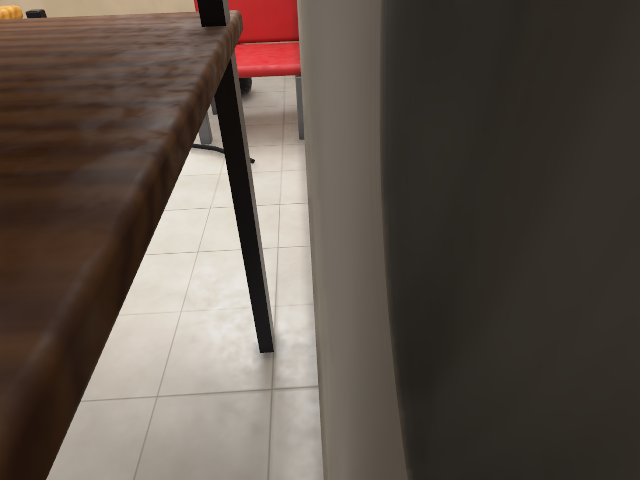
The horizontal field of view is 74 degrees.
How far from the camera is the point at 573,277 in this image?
0.443 feet

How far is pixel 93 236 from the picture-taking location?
0.235 meters

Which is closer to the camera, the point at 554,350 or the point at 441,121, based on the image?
the point at 554,350

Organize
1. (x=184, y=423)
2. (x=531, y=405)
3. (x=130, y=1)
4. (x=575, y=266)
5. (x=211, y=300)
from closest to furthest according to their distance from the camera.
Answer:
(x=575, y=266), (x=531, y=405), (x=184, y=423), (x=211, y=300), (x=130, y=1)

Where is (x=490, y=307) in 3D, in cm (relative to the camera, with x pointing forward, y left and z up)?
(19.9, -8.0, -3.2)

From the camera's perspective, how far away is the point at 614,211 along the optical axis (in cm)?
11.6

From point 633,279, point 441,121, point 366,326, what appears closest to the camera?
point 366,326

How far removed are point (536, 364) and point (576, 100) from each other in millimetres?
95

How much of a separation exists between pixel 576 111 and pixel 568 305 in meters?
0.061

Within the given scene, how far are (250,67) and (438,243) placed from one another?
206.7 centimetres

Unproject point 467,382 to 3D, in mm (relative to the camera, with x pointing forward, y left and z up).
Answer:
(235, -82, -79)

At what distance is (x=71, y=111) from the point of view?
394 mm

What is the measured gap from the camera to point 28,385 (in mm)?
163

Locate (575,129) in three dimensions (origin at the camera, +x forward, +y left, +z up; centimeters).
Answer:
(13.0, -7.8, 3.4)

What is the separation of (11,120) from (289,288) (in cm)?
107.6

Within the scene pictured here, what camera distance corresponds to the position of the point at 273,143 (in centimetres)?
231.8

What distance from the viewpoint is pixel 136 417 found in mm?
1054

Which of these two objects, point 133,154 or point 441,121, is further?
point 133,154

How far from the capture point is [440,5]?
0.246 metres

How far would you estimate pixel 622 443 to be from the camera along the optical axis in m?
0.117

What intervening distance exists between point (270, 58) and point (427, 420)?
2193mm

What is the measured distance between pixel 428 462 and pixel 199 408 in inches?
34.34
